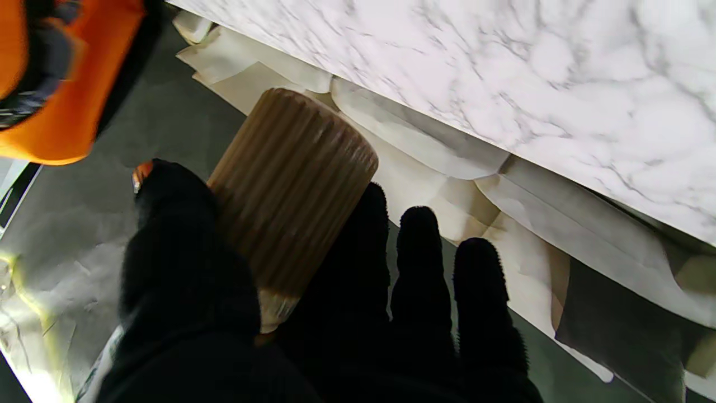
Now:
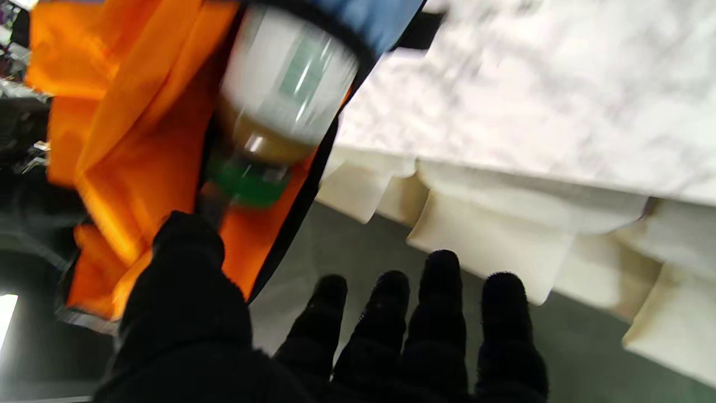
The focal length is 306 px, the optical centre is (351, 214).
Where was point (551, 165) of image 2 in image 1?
[431, 105]
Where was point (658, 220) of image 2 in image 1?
[508, 177]
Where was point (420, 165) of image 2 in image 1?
[335, 86]
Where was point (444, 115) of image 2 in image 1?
[342, 22]
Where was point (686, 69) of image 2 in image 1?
[518, 26]
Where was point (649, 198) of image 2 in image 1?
[508, 156]
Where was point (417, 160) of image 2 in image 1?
[333, 79]
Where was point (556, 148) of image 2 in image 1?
[432, 86]
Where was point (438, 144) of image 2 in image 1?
[341, 58]
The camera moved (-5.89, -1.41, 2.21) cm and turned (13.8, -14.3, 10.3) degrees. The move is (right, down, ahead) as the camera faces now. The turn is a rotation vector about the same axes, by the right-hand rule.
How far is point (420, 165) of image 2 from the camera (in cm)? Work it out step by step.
Match in image 1: (335, 86)
Lens distortion: small
Corrected for the turn = (335, 86) rotated by (-13.8, 14.3, -10.3) degrees = (395, 163)
Shift in x = 395 - 420 = -25 px
Pixels from centre = 395 - 351 = 44 px
Depth = (focal length * move right - pixels from centre * move ahead) / shift = (306 * (-5.89) - 44 * 2.21) / (-25) = (-1802.34 - 97.24) / (-25) = -1899.58 / (-25) = 76.0 cm
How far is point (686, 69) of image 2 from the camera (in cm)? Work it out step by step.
Match in image 1: (518, 26)
Lens distortion: too large to triangulate
Estimated depth ~ 18.2 cm
